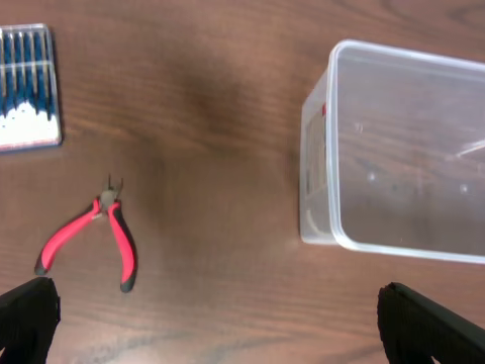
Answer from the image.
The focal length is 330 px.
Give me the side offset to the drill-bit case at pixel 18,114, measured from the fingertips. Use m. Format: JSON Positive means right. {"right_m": -0.200}
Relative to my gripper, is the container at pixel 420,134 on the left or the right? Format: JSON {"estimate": "right"}
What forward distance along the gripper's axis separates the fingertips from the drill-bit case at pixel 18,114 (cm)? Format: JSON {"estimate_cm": 24.8}
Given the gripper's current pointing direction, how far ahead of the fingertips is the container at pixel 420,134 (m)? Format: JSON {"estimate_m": 0.306}
